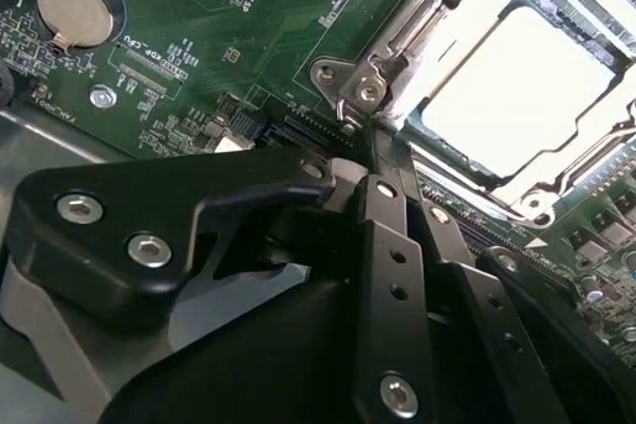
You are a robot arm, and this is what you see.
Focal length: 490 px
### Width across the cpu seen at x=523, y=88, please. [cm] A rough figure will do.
roughly 4 cm

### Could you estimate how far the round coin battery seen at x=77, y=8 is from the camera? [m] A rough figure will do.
About 0.13 m from the camera.

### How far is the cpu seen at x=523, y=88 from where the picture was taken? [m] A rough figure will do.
0.14 m, roughly.

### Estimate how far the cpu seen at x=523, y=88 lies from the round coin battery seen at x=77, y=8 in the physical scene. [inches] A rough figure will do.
It comes to 5 in.

